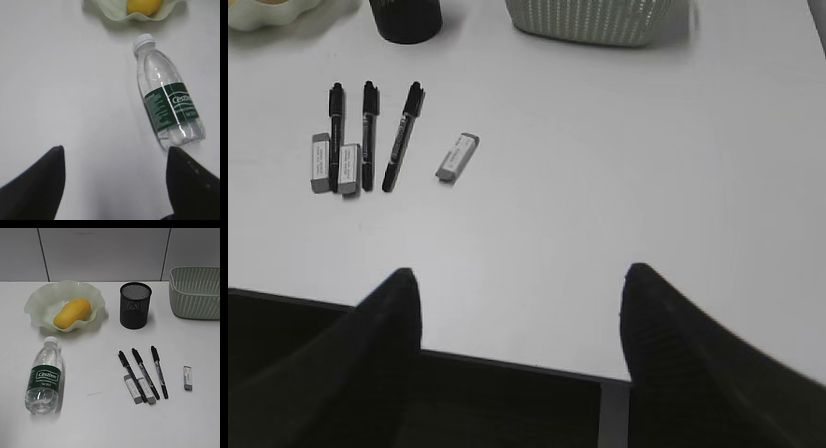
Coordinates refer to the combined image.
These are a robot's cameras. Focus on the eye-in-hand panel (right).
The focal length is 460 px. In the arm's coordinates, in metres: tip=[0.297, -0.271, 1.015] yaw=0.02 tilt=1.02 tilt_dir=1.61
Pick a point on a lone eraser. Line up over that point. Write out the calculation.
Lone eraser: pixel (456, 157)
Spot straight below the gripper: (532, 431)
Gap right in the image ≈ -0.062 m
Gap up in the image ≈ 0.226 m
Image right, in the arm's axes = (cos(yaw), sin(yaw)) = (cos(0.02), sin(0.02)) = (1.000, 0.020)
Image up, in the arm's axes = (-sin(yaw), cos(yaw)) = (-0.020, 1.000)
Move = gap right × image right + gap up × image up = -0.062 × (1.000, 0.020) + 0.226 × (-0.020, 1.000) = (-0.067, 0.225) m
Goal = tip + move = (0.297, -0.271) + (-0.067, 0.225) = (0.230, -0.046) m
Distance to move = √((-0.067)² + 0.225²) = 0.235 m
Lined up before the move (within 0.02 m)? 0.235 ≥ 0.02, so no
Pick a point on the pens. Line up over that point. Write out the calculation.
Pens: pixel (368, 131)
Spot straight below the gripper: (532, 431)
Gap right in the image ≈ -0.150 m
Gap up in the image ≈ 0.263 m
Image right, in the arm's axes = (cos(yaw), sin(yaw)) = (cos(0.02), sin(0.02)) = (1.000, 0.020)
Image up, in the arm's axes = (-sin(yaw), cos(yaw)) = (-0.020, 1.000)
Move = gap right × image right + gap up × image up = -0.150 × (1.000, 0.020) + 0.263 × (-0.020, 1.000) = (-0.155, 0.260) m
Goal = tip + move = (0.297, -0.271) + (-0.155, 0.260) = (0.142, -0.011) m
Distance to move = √((-0.155)² + 0.260²) = 0.303 m
Lined up before the move (within 0.02 m)? 0.303 ≥ 0.02, so no
